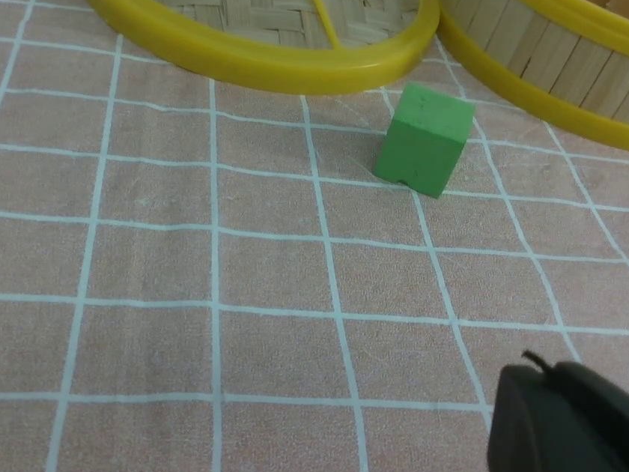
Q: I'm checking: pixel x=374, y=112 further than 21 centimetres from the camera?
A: yep
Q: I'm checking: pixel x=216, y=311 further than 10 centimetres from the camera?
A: yep
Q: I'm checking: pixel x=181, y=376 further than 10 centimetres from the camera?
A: yep
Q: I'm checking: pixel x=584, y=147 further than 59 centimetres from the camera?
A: nope
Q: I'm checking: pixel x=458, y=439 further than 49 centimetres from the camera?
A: nope
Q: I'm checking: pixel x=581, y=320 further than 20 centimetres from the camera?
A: yep
